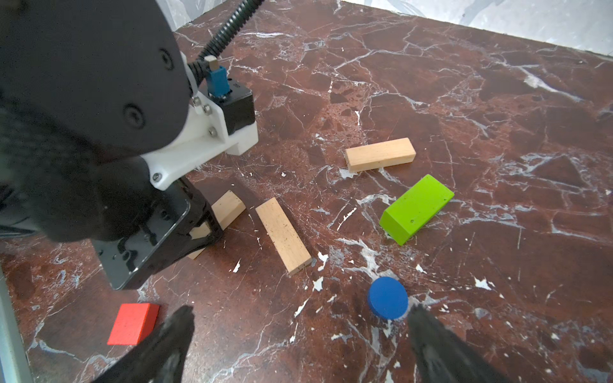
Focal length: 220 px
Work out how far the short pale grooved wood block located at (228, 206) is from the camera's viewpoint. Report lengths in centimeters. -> 24.0 centimeters.
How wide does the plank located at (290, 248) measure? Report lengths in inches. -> 1.0 inches.
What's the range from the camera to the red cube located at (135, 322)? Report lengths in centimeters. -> 19.2 centimeters.
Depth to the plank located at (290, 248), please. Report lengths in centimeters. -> 20.9 centimeters.
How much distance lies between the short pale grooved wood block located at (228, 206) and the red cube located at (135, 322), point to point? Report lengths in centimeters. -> 12.5 centimeters.
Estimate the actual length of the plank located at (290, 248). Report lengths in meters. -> 0.076 meters.
